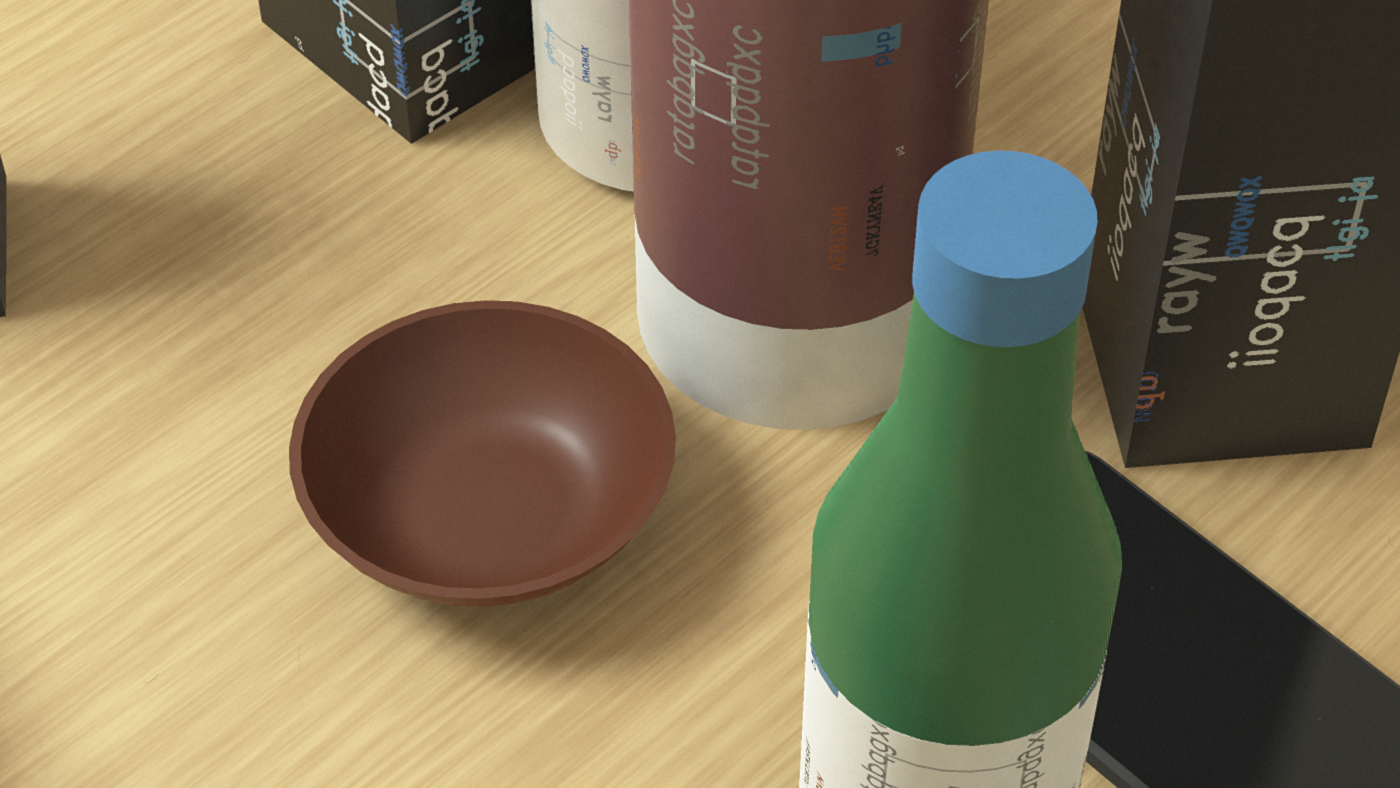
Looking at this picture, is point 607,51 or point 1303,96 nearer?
point 1303,96

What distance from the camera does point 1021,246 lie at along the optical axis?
1.490ft

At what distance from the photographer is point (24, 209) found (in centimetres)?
78.3

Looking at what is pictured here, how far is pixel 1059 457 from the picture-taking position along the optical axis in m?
0.494

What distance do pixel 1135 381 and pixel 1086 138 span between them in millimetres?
125

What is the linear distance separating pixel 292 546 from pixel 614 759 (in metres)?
0.106

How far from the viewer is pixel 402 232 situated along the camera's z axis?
2.549 ft

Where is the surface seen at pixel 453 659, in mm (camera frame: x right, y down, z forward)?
(-61, 66, 681)

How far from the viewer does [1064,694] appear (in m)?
0.526

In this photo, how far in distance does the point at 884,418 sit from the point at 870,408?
0.221 meters

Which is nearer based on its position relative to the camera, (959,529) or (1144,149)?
(959,529)

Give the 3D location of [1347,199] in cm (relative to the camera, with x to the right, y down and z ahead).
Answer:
(15.4, -4.6, 65.0)

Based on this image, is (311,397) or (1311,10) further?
(311,397)

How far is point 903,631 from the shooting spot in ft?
1.671

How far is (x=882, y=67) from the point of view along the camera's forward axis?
634 mm

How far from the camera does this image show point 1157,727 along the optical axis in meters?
0.658

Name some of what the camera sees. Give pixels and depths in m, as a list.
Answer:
- bowl (482, 452): 0.719 m

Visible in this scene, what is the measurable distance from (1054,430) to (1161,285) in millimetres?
190
